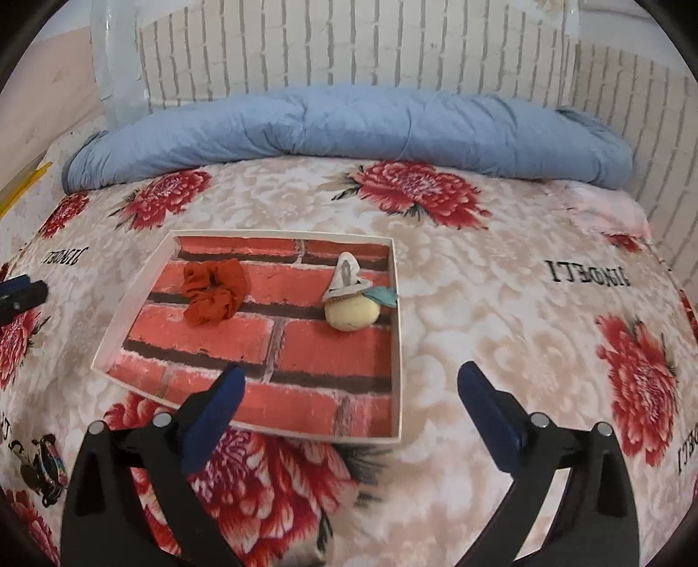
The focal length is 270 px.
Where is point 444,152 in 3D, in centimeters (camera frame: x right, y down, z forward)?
(22.0, -31.0, 54.0)

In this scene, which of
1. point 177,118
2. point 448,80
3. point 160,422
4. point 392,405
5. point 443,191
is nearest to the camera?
point 160,422

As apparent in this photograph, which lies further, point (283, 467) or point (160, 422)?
point (283, 467)

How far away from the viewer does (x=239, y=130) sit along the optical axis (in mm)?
532

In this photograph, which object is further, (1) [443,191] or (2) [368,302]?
(1) [443,191]

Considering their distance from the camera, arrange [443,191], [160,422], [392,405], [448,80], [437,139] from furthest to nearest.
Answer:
[448,80] → [437,139] → [443,191] → [392,405] → [160,422]

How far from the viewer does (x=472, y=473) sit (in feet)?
0.571

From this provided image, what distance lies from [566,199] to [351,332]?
652 millimetres

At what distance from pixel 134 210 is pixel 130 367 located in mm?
434

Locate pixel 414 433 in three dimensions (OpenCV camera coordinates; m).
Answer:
(0.057, 0.130, 0.208)

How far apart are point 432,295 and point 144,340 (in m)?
0.355

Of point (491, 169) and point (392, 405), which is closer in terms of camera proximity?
point (392, 405)

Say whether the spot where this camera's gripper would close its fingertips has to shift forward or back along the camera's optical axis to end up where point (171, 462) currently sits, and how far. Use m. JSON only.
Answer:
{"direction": "back", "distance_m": 0.081}

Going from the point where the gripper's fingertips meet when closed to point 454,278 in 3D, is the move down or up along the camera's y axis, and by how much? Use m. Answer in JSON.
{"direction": "up", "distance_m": 0.046}

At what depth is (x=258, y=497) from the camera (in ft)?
0.540

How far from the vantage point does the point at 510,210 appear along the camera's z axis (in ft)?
1.520

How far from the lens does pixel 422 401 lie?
227mm

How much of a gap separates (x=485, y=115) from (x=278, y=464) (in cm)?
79.5

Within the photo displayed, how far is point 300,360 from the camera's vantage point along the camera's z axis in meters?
0.254

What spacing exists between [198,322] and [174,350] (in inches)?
1.73

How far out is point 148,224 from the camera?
0.417 m

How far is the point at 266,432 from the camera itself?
0.598 feet

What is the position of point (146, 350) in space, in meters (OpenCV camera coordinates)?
(-0.238, 0.076, 0.243)

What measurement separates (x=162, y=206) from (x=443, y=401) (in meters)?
0.612

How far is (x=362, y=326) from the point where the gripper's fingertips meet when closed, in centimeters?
12.6

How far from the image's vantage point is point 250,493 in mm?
166

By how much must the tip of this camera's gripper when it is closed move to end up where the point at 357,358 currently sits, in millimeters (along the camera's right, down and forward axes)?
(6, 35, 129)
